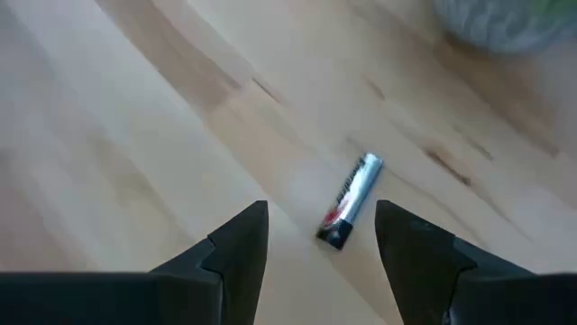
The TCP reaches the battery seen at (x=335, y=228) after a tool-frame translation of 0 inches to the right, 1 inch down and 1 inch forward.
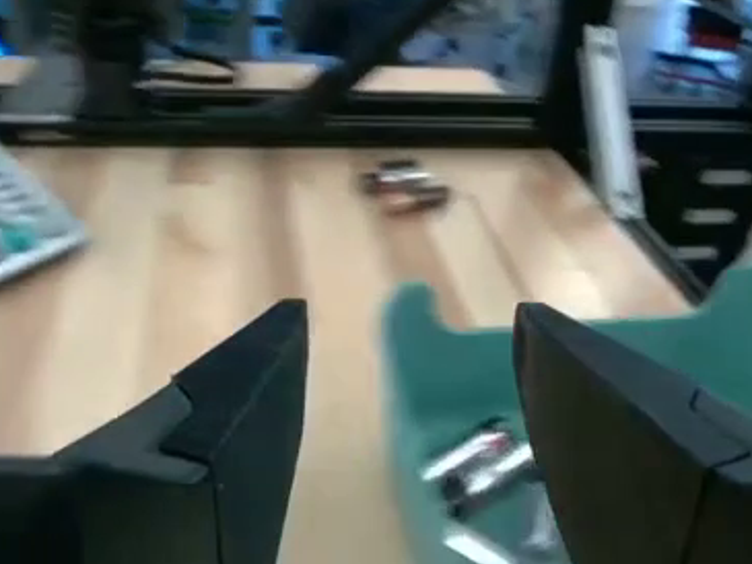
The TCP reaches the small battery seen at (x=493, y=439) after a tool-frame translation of 2 inches to the right, 5 inches down and 5 inches forward.
